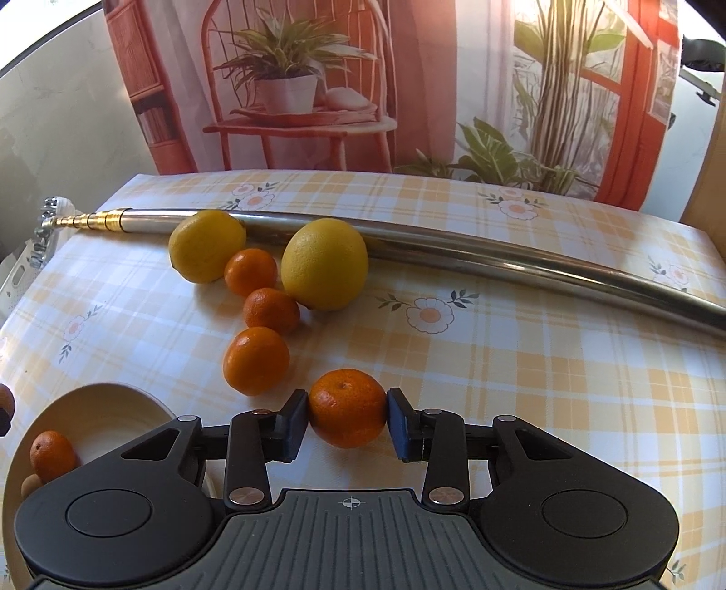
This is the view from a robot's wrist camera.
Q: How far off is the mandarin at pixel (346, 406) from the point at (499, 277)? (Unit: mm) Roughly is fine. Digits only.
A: 153
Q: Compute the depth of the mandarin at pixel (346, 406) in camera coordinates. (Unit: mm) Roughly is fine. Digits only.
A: 125
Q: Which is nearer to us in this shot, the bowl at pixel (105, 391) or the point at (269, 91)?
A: bowl at pixel (105, 391)
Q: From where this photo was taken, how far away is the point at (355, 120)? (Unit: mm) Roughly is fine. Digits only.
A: 570
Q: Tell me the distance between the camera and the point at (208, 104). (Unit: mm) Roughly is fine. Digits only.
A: 624
